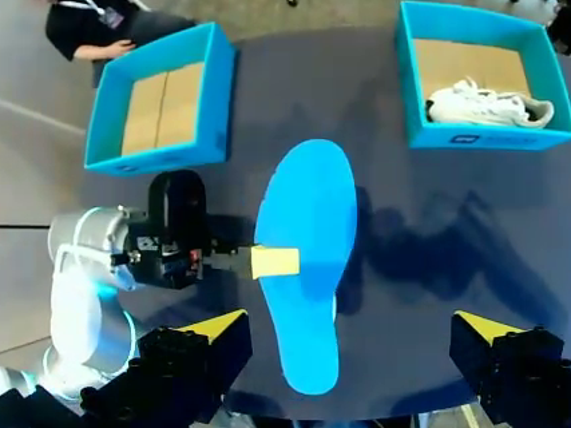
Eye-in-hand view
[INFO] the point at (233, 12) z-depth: 155 cm
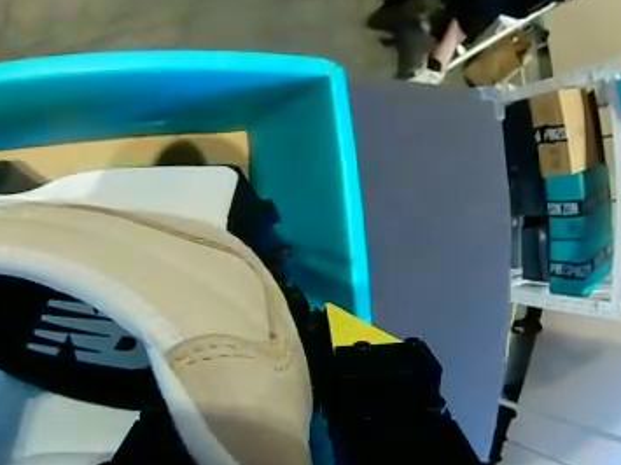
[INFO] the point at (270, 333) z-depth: 8 cm
